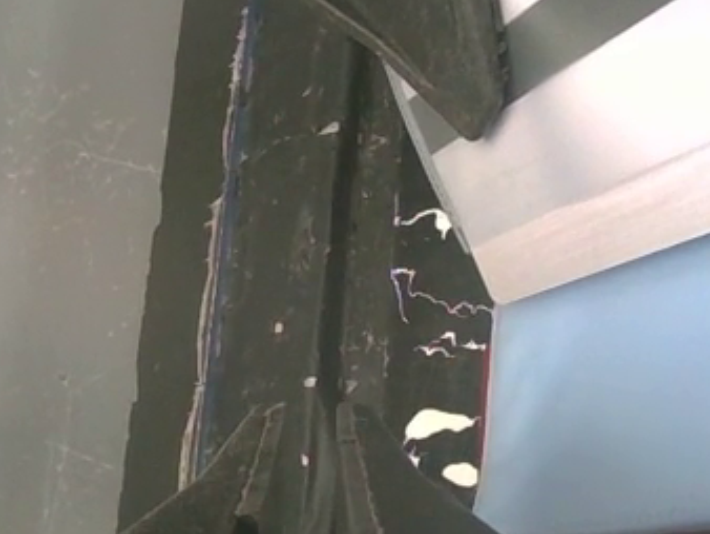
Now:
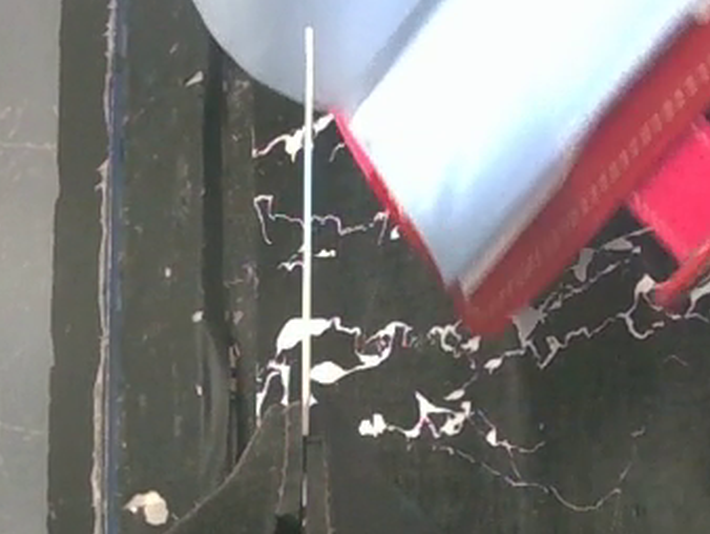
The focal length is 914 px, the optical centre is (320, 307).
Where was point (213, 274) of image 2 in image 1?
[330, 339]
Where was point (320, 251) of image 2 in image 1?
[467, 342]
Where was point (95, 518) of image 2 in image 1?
out of view
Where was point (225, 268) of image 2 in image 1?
[343, 333]
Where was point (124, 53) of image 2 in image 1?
[249, 87]
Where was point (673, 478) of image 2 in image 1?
out of view
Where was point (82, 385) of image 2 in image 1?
[168, 429]
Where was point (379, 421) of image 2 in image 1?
out of view
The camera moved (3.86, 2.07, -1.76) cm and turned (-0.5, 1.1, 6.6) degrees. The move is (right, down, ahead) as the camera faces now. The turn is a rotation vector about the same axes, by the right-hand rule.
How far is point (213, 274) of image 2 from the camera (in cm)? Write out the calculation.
Match in image 1: (330, 339)
Lens distortion: small
Without the rotation = (330, 339) rotated by (0.5, -1.1, -6.6) degrees = (316, 331)
Shift in x = 316 - 213 = 103 px
Pixels from centre = 316 - 320 = -4 px
Depth = (focal length × move right - pixels from centre × move ahead) / shift = (914 × 3.86 - (-4) × (-1.76)) / 103 = (3528.04 - 7.04) / 103 = 3521 / 103 = 34.2 cm
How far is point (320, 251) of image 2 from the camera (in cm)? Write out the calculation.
Match in image 1: (467, 342)
Lens distortion: small
Without the rotation = (467, 342) rotated by (0.5, -1.1, -6.6) degrees = (452, 318)
Shift in x = 452 - 320 = 132 px
Pixels from centre = 452 - 320 = 132 px
Depth = (focal length × move right - pixels from centre × move ahead) / shift = (914 × 3.86 - 132 × (-1.76)) / 132 = (3528.04 - (-232.32)) / 132 = 3760.36 / 132 = 28.5 cm
